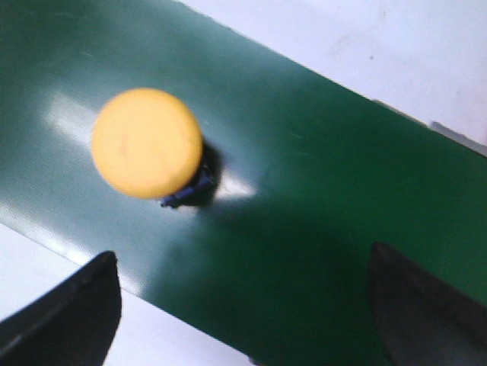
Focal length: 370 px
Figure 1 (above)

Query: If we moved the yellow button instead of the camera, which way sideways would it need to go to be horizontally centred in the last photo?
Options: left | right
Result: right
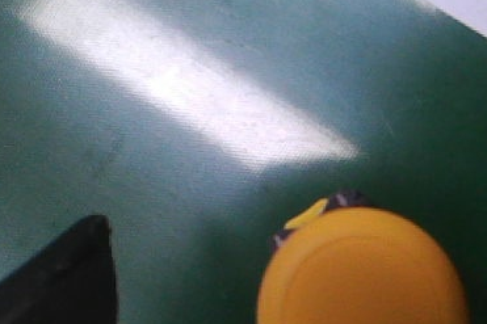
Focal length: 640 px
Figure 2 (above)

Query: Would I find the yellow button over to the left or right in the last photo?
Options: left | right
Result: right
